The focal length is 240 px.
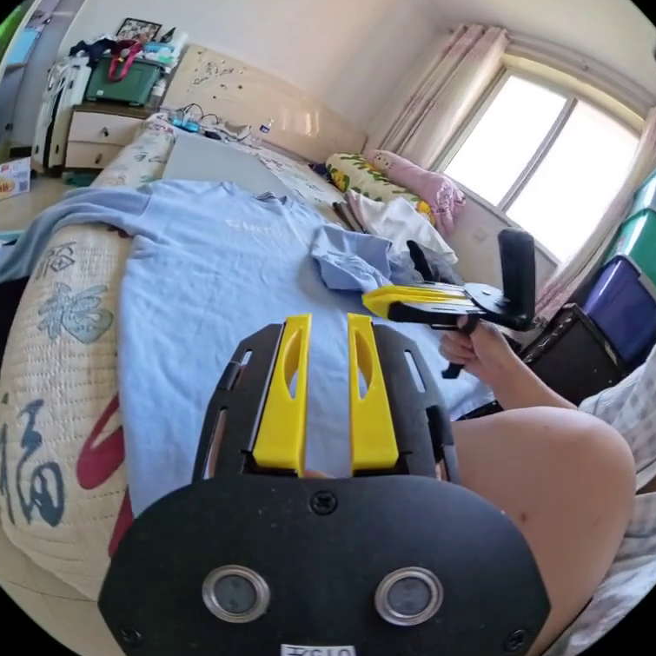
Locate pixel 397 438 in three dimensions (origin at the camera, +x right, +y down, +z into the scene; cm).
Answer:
(2.0, 3.3, 6.7)

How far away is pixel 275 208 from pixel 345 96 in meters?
2.323

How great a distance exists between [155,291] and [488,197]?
237.7cm

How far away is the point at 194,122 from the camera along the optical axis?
1.051 metres

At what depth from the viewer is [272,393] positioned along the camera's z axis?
0.268ft

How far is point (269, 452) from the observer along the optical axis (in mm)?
64

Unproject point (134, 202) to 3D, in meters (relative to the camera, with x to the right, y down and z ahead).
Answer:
(-0.320, -0.198, 0.290)

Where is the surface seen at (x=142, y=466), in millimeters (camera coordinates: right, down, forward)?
(-116, 88, 112)

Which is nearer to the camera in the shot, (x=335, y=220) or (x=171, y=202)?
(x=171, y=202)

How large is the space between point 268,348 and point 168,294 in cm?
19.6

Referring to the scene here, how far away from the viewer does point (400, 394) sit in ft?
0.262

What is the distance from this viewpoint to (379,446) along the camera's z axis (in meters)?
0.065

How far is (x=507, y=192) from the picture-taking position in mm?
1478

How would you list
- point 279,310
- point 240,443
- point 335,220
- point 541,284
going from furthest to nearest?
1. point 541,284
2. point 335,220
3. point 279,310
4. point 240,443

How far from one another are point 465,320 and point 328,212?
31.61 inches

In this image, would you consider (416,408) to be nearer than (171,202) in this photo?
Yes

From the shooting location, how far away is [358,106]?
6.159ft

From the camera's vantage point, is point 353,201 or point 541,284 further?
point 541,284

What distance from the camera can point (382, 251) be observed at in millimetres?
576

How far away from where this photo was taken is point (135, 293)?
198 millimetres

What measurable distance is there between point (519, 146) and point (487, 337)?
7.864 ft

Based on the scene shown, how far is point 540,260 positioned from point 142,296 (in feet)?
6.654

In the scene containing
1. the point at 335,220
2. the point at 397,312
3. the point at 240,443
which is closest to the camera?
the point at 240,443
